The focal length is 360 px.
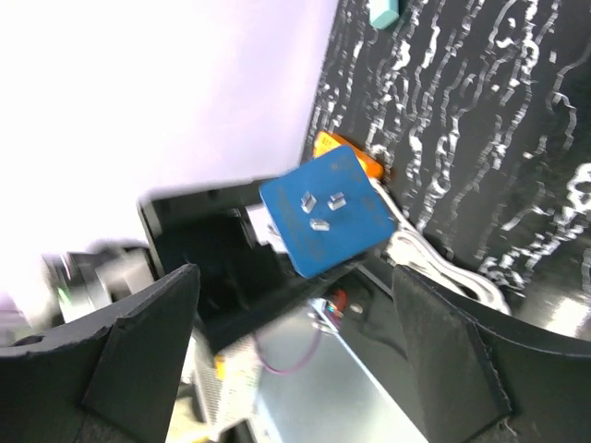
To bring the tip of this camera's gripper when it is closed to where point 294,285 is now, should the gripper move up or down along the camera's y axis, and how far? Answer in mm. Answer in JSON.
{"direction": "down", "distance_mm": 22}

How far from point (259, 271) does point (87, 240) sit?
60.6 cm

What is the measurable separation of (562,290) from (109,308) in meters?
0.377

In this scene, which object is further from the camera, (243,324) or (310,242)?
(243,324)

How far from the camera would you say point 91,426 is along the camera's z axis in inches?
2.90

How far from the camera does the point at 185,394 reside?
7.834 feet

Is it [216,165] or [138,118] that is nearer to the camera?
[138,118]

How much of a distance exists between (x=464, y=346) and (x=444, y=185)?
0.405 m

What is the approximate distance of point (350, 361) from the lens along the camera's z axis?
594 millimetres

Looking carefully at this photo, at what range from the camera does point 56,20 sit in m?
0.576

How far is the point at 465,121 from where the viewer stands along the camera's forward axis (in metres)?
0.431

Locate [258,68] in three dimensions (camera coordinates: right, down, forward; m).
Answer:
(-0.084, -0.321, 0.737)

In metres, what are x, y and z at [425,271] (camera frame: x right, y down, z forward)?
(0.156, 0.057, 0.446)

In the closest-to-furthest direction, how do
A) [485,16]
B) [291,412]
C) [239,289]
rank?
[239,289] < [485,16] < [291,412]

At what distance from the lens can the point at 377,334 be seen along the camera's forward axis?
54.0cm

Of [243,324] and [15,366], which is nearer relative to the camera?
[15,366]

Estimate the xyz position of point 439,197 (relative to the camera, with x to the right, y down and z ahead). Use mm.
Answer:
(178, -36, 460)

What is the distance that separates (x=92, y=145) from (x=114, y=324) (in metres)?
0.697

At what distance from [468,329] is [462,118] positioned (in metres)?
0.419

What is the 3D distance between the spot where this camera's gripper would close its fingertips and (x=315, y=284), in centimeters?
9.8

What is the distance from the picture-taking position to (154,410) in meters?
0.103

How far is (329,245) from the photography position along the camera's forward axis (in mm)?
203

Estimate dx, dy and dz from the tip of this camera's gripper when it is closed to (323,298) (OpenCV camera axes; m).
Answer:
(0.047, 0.115, 0.514)

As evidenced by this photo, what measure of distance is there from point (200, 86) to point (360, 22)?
321mm

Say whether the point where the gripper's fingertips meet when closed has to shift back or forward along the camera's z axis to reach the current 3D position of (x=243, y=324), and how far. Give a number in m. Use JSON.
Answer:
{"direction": "forward", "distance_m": 0.079}

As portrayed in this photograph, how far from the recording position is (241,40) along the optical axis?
0.702m

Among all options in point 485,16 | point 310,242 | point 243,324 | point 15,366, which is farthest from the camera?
point 485,16
